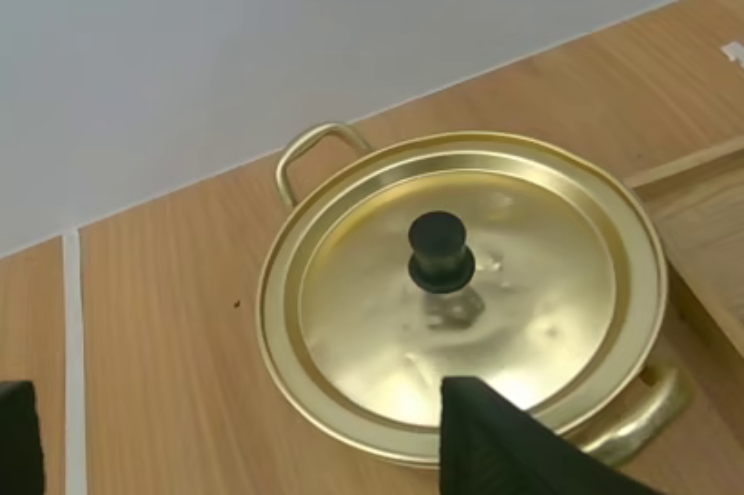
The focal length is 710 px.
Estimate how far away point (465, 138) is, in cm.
34.7
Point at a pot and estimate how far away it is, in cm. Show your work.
Location: (492, 258)
Edge pixels: (259, 287), (663, 311)
Apparent size = √((663 - 259)² + (311 - 287)²) = 405 px
Physical size ≈ 16.6 cm
Depth = focal length × physical size / apparent size = 710 × 16.6 / 405 = 29.1 cm
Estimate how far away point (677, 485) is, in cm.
28.9
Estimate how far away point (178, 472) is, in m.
0.356
